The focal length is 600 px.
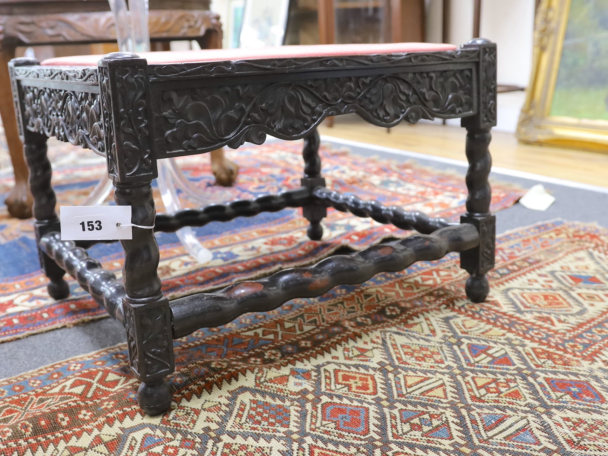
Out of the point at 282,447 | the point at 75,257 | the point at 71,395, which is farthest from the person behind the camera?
the point at 75,257

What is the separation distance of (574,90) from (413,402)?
3211 mm

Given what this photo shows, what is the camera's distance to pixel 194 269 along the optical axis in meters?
1.99

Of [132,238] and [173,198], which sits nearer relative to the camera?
[132,238]

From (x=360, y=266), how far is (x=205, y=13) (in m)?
1.93

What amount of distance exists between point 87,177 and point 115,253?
1.53 meters

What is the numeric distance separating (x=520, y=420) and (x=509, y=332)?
0.37m

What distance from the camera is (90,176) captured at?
3.57m

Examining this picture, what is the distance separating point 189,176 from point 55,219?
1.70m

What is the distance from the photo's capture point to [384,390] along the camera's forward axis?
121 centimetres

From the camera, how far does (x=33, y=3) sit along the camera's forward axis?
2.52m

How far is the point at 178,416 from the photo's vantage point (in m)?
1.17

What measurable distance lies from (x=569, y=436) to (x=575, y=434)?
0.02 metres

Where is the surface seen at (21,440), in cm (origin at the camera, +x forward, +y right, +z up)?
(111, -51, -39)

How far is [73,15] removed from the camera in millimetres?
2622

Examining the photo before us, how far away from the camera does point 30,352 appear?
1.47m

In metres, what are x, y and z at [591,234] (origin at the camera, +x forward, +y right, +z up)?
(2.10, 1.01, -0.02)

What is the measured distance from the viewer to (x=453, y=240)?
1560 mm

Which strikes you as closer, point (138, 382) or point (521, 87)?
point (138, 382)

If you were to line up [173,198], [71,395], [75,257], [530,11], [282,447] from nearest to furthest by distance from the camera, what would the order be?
1. [282,447]
2. [71,395]
3. [75,257]
4. [173,198]
5. [530,11]

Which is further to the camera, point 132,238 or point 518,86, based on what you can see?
point 518,86

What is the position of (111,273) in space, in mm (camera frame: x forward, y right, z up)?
(1376, -436, -103)

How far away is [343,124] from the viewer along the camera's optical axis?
17.6ft
